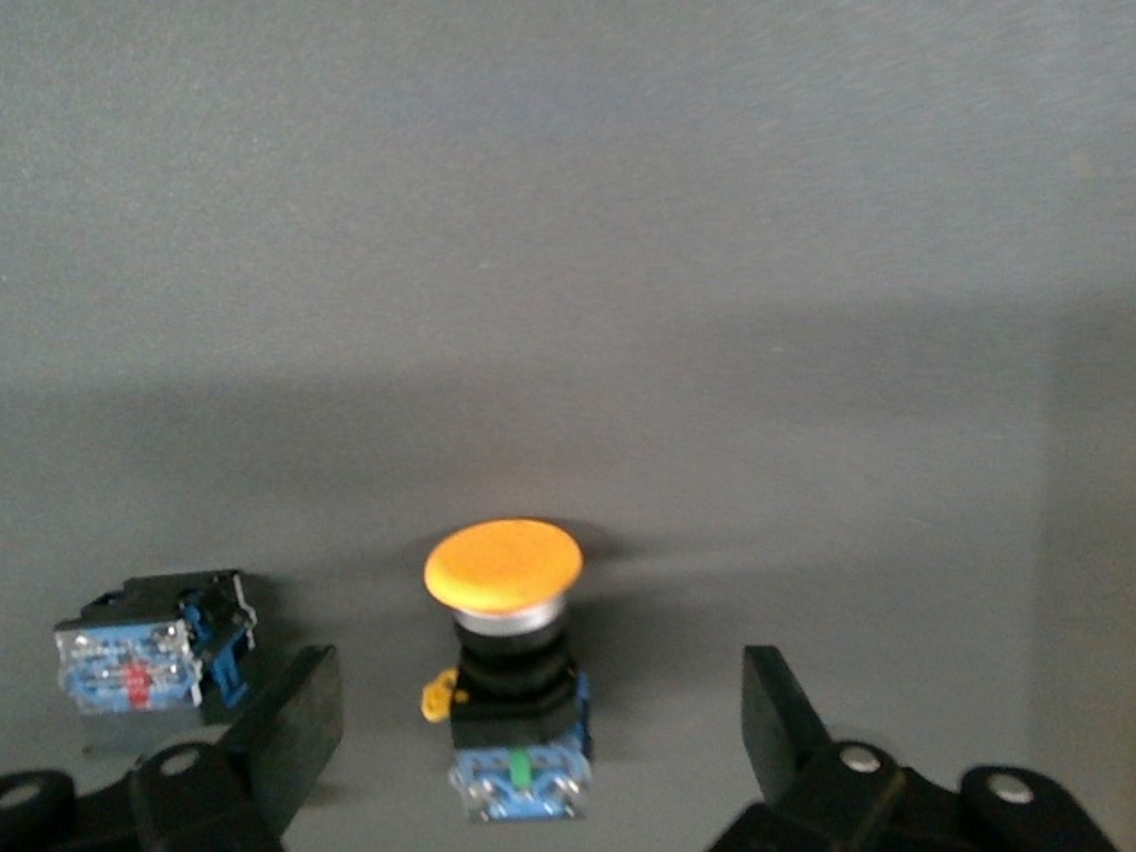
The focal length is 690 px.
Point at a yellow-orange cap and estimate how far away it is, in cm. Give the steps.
Position in the image: (499, 567)
Endpoints: (426, 566), (581, 566)
Apparent span = 581 − 426 = 155 px
Actual span ≈ 4.0 cm
Distance from the camera = focal length × actual span ÷ apparent span = 690 × 4.0 ÷ 155 = 17.8 cm
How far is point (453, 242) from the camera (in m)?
0.172
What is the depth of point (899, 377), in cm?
17.9
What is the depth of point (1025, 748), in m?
0.209
